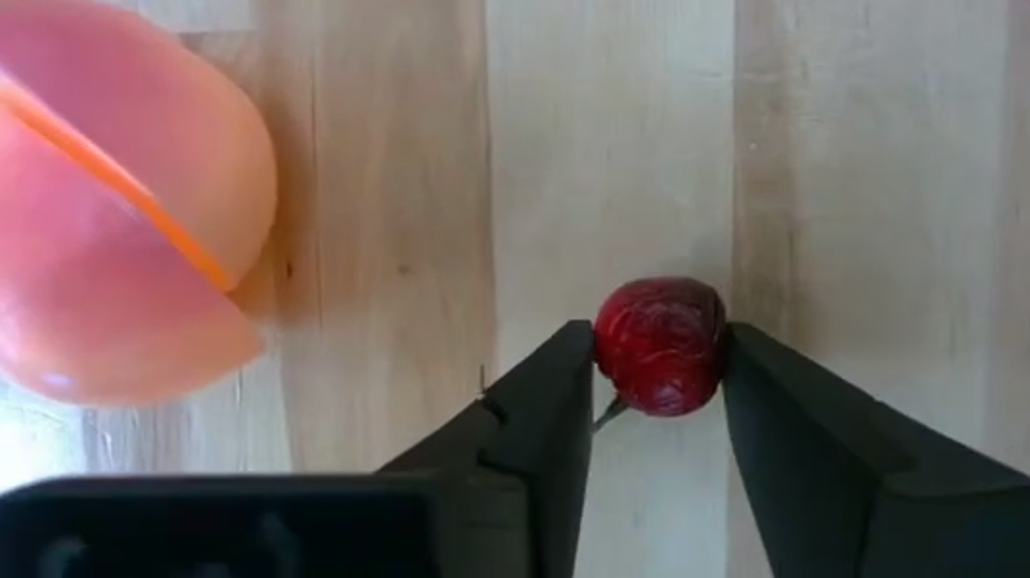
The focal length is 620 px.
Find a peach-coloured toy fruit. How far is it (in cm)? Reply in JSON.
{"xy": [127, 138], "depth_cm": 7.9}
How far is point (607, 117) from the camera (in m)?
0.111
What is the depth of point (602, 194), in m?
0.112
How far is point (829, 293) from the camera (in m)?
0.112
